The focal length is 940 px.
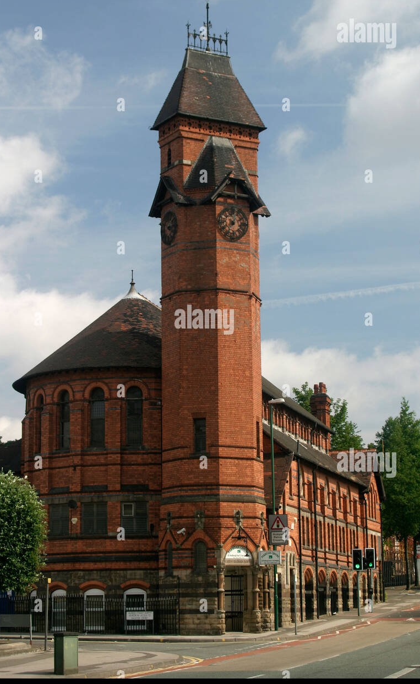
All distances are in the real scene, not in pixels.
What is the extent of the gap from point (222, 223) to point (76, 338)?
38.1ft

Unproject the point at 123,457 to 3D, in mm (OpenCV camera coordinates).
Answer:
(-4160, 5538, 45331)

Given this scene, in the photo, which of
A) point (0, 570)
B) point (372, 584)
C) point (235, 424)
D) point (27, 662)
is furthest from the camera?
point (372, 584)

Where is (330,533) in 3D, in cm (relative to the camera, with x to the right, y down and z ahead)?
(804, 1284, 6319)

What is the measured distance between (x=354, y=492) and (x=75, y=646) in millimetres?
53958

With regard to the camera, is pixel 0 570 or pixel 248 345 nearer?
pixel 0 570

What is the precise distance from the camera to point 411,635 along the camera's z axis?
115 feet

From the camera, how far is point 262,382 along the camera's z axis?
6632cm

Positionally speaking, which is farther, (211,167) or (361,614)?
(361,614)

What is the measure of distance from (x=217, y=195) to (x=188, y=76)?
280 inches

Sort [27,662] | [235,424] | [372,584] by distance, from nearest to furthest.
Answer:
[27,662], [235,424], [372,584]

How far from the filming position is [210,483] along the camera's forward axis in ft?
136

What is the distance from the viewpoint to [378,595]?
253 feet

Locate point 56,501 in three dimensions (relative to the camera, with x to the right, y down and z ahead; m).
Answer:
(-7.47, 7.77, 45.96)

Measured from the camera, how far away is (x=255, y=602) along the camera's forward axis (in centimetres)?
4081

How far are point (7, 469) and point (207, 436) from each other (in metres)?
16.8

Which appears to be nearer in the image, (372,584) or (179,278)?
(179,278)

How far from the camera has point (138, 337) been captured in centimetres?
4836

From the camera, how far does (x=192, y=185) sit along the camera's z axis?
44212mm

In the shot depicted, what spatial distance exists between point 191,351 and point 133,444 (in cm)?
617

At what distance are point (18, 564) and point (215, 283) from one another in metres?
16.5

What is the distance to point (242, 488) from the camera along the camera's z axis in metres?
42.0

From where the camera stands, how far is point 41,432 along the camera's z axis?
47777 millimetres
